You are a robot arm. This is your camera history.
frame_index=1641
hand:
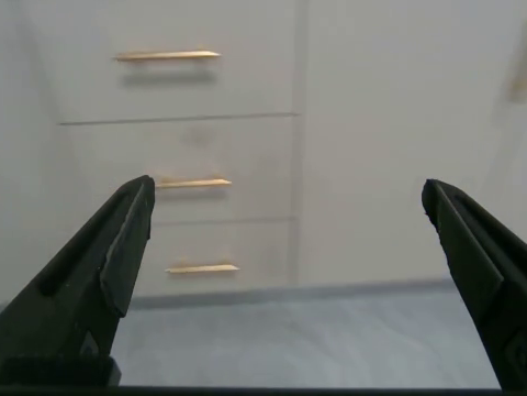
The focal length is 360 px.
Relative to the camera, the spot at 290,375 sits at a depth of 822 millimetres.
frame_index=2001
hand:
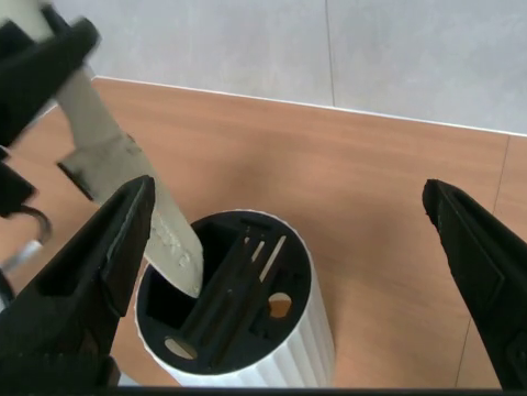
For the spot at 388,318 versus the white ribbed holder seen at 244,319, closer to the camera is the white ribbed holder seen at 244,319.
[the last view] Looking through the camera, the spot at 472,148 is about 597 millimetres away.
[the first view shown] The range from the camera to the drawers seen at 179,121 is 651 millimetres.
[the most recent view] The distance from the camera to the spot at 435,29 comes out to 555 millimetres.
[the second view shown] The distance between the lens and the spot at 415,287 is 459 millimetres.
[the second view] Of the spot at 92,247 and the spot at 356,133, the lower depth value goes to the spot at 92,247.
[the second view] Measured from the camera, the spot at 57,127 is 985 millimetres away.
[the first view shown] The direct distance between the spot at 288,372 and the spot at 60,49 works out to 785 millimetres.
